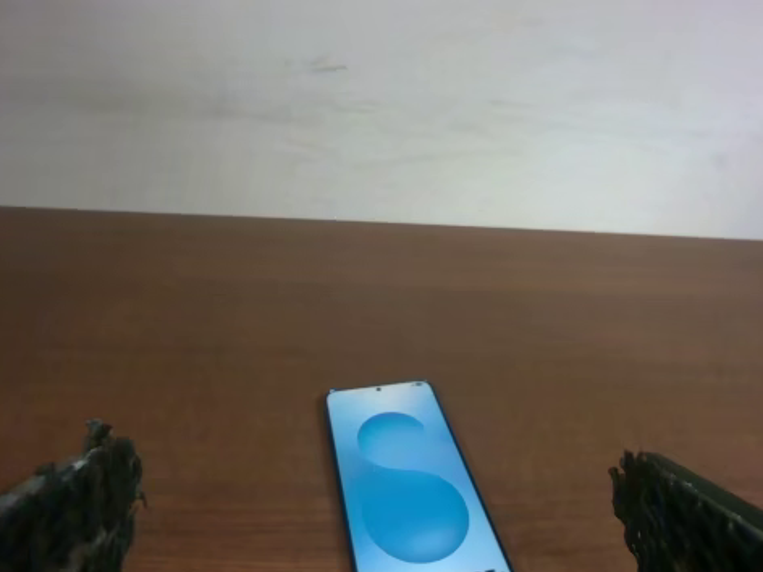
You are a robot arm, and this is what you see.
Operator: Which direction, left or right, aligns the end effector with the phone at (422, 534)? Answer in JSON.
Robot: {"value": "right"}
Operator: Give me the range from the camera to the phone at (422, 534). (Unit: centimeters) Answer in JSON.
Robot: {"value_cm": 26.7}
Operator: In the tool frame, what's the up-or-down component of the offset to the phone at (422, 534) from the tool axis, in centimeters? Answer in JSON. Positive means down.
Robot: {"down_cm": 15.6}
